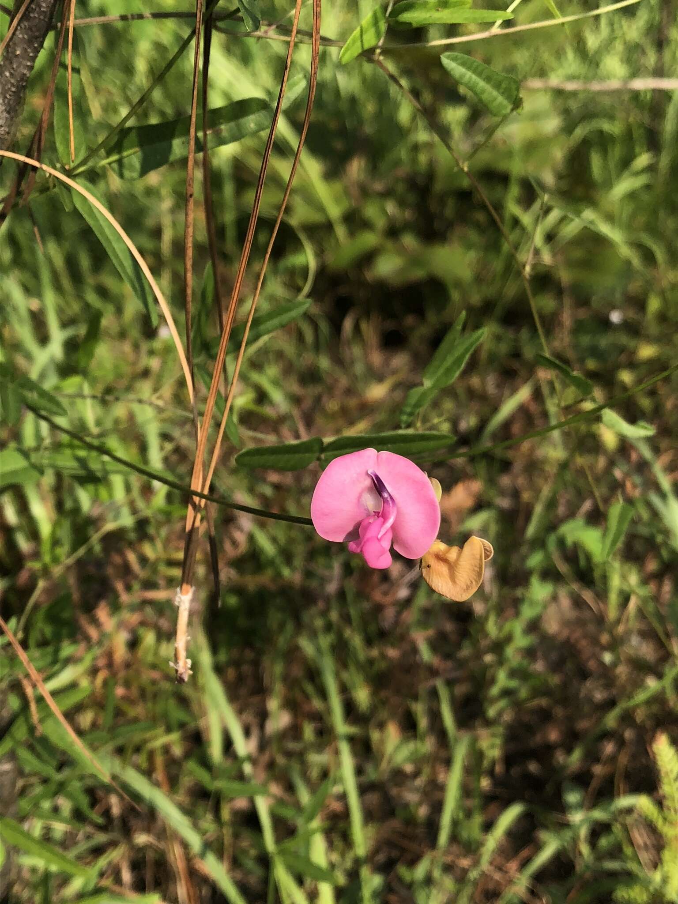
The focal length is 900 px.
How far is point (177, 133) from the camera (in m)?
0.193
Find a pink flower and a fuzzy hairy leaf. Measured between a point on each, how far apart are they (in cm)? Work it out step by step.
Pink flower: at (376, 506), depth: about 17.5 cm
Fuzzy hairy leaf: at (484, 81), depth: about 19.1 cm
Offset in the image plane: about 9.3 cm
Depth offset = 19.1 - 17.5 = 1.6 cm
Distance = sqrt(offset in the image plane^2 + depth offset^2) = sqrt(9.3^2 + 1.6^2) = 9.4 cm
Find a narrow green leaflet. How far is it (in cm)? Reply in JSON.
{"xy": [176, 137], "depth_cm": 19.3}
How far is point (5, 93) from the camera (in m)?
0.171
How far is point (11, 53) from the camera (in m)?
0.167
